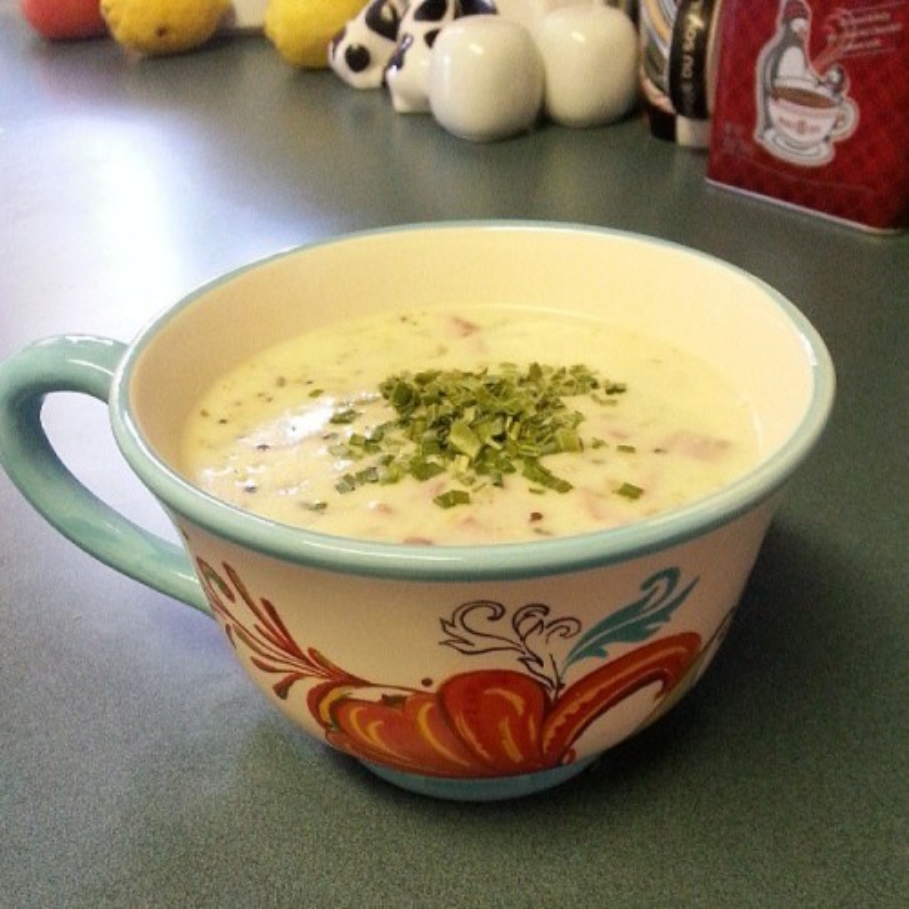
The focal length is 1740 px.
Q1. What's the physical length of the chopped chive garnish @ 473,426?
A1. around 5.6 cm

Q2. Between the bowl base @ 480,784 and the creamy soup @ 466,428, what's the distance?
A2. around 6.5 cm

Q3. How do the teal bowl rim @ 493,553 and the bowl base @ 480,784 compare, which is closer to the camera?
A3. the teal bowl rim

